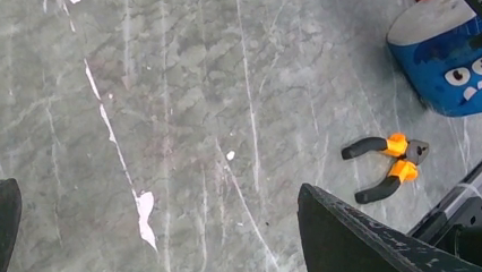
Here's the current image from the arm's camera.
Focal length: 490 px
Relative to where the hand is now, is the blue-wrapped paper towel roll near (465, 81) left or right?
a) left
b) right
b)
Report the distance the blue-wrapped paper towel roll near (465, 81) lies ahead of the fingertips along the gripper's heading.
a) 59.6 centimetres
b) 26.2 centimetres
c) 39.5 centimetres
b)
